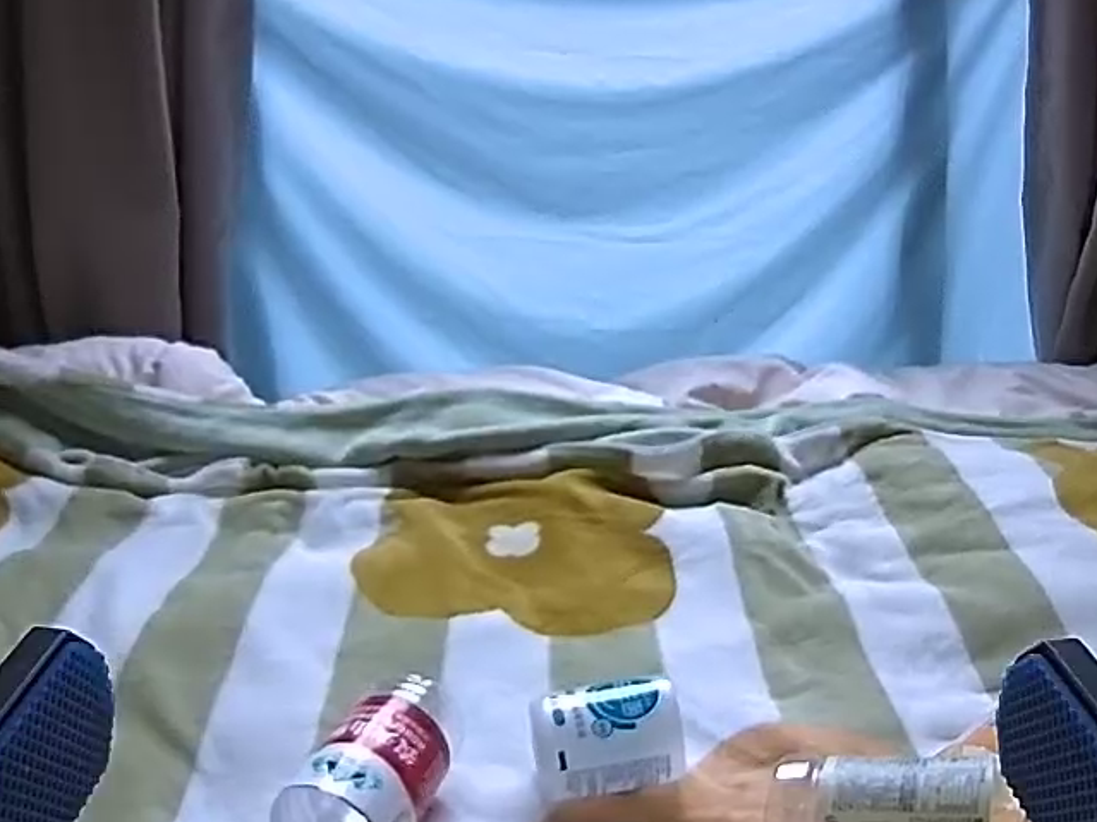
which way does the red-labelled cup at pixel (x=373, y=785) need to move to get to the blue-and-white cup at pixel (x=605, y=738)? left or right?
right
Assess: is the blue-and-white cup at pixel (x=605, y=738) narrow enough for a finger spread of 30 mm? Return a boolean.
false
